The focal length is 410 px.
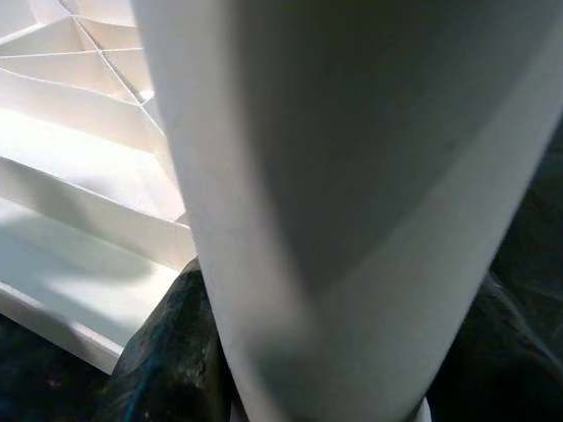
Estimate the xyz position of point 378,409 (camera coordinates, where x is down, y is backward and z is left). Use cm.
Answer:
(2.7, -5.7, -1.3)

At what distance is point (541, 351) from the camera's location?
2.22 inches

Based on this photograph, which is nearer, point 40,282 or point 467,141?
point 467,141

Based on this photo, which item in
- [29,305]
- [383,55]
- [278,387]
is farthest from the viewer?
[29,305]

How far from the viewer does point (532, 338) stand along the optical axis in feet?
0.19

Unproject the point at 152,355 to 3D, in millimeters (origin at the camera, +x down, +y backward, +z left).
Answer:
(20, -58, 18)

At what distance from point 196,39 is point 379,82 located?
17 millimetres

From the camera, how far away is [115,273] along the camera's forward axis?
15.8 centimetres

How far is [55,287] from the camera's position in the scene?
0.496ft

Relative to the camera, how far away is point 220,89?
0.132 ft

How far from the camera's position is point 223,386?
64 millimetres

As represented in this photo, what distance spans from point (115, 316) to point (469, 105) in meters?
0.14

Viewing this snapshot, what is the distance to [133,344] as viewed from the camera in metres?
0.06

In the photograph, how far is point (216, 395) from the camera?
0.202 feet

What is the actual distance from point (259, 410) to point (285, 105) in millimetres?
46

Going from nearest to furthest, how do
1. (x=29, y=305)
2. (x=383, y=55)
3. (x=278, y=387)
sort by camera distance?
(x=383, y=55) → (x=278, y=387) → (x=29, y=305)

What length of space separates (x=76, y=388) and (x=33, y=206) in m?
0.09

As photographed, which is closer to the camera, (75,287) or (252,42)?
(252,42)

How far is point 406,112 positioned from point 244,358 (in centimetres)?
3.9

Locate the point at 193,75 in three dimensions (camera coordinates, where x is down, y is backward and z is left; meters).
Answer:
(-0.014, -0.041, 0.009)

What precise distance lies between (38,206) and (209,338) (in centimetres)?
15.3

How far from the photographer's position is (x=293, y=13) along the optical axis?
3.3 centimetres

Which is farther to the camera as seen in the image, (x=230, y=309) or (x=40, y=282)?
(x=40, y=282)
